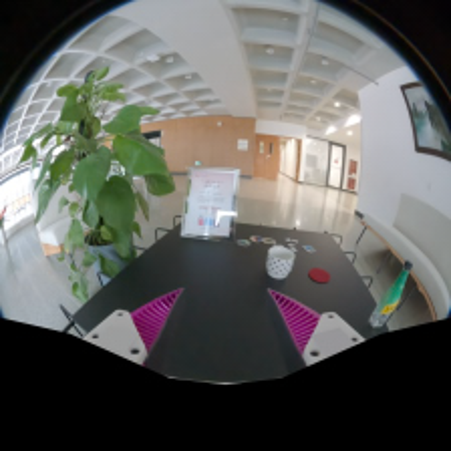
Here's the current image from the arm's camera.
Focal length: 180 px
Q1. Find the depth of the white sign stand @ (210, 200). No need to be exact. Reply in plain English.
A1. 799 mm.

Q2. Kindly provide the distance between the tall leafy plant @ (97, 162) and the dark table @ (212, 292). No need to be exact. Reply in plain English.
A2. Roughly 545 mm in a straight line.

Q3. Estimate how far from the lens the tall leafy plant @ (97, 162) is. No need to be exact. Reply in plain English.
A3. Close to 422 mm.

Q4. Width of the white sign stand @ (210, 200) please. No need to be exact. Reply in plain English.
A4. Looks like 216 mm.

Q5. what depth is the dark table @ (212, 292) at
No need to be exact. Reply in plain English.
A5. Around 478 mm.

Q6. Give me the longest visible dimension of the white sign stand @ (210, 200). No need to be exact. Reply in plain English.
A6. I'd put the white sign stand @ (210, 200) at 320 mm.

